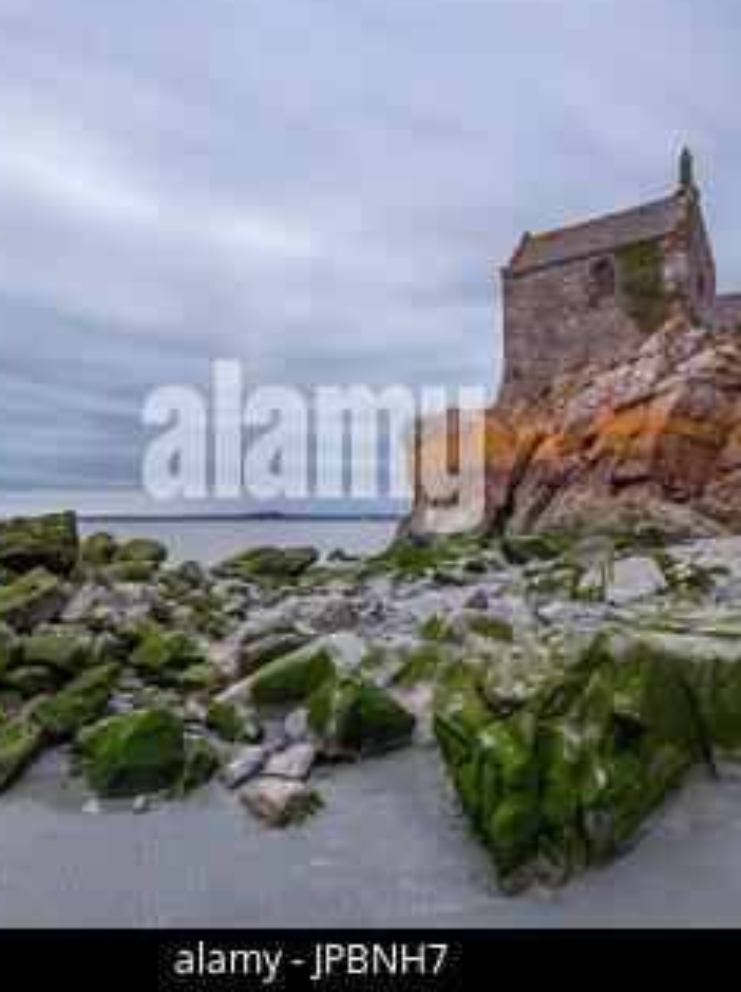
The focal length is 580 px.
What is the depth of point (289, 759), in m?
4.141
